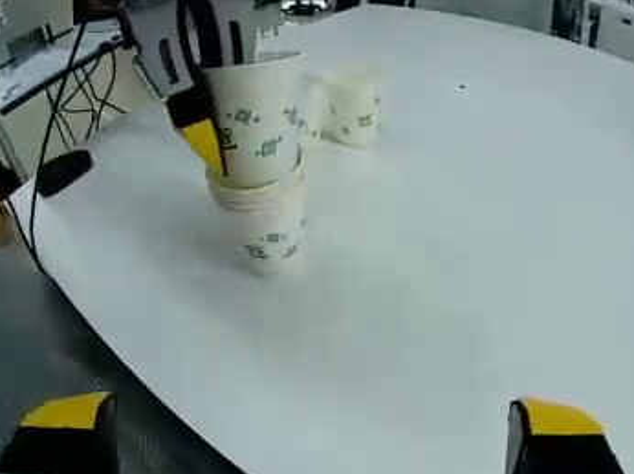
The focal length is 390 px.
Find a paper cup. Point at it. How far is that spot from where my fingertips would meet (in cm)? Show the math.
Where the fingertips would meet: at (343, 369), depth ≈ 12.8 cm
Paper cup: at (257, 96), depth ≈ 22.0 cm
Ahead = object depth − fingertip depth = 22.0 − 12.8 = 9.2 cm
Right of the fingertips ≈ -4.3 cm
Down from the fingertips ≈ -12.4 cm
Distance = √(ahead² + right² + down²) = √(9.2² + (-4.3)² + (-12.4)²) = 16.0 cm
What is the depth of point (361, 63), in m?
0.70
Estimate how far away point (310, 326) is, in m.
0.28
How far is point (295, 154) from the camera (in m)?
0.26
